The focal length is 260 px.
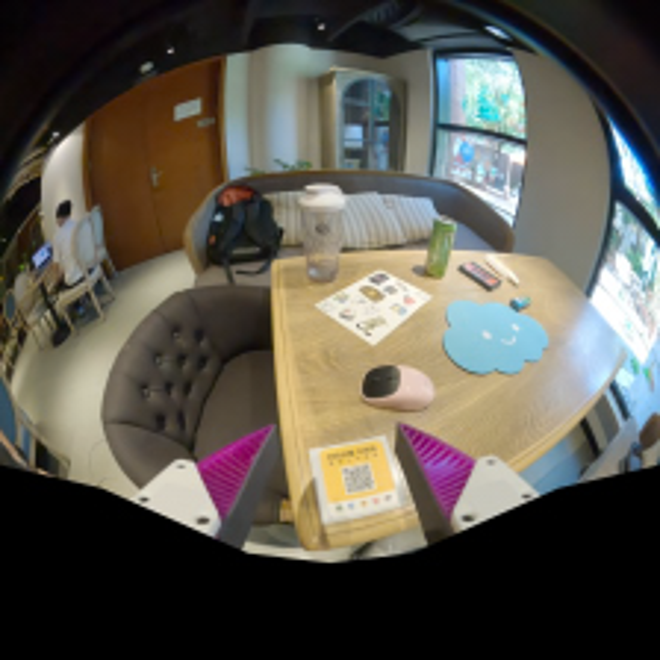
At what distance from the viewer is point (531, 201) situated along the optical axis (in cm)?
107.0

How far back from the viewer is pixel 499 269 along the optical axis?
0.654 m

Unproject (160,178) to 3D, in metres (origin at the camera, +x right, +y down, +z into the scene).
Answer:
(-1.876, -1.669, 1.980)

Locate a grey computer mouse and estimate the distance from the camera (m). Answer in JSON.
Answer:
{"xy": [396, 384], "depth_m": 0.339}

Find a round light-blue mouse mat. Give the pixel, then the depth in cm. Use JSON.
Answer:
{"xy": [499, 337], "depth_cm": 44.7}

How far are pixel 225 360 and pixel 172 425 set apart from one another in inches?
11.55

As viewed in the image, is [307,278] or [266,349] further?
[266,349]

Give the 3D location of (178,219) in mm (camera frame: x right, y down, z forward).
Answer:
(-1740, -1256, 2371)

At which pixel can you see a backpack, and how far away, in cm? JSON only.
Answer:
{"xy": [243, 225], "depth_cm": 116.2}

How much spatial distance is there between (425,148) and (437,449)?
2788mm

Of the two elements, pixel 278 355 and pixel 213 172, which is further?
pixel 213 172

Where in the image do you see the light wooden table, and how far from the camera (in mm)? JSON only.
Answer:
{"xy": [331, 369], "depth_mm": 399}

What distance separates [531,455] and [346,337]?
38.5cm

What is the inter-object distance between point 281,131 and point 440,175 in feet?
5.536

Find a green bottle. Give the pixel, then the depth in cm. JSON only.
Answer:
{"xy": [443, 246], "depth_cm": 55.0}

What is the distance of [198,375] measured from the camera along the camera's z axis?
2.123 ft

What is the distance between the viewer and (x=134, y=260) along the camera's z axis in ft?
7.763

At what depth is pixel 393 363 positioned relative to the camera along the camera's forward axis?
0.405 meters

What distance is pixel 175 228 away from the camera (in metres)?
2.415

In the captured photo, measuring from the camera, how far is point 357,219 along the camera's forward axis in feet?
4.104

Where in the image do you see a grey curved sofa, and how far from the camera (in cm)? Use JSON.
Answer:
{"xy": [184, 349], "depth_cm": 60.8}

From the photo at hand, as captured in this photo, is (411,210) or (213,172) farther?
(213,172)

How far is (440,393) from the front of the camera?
361 mm
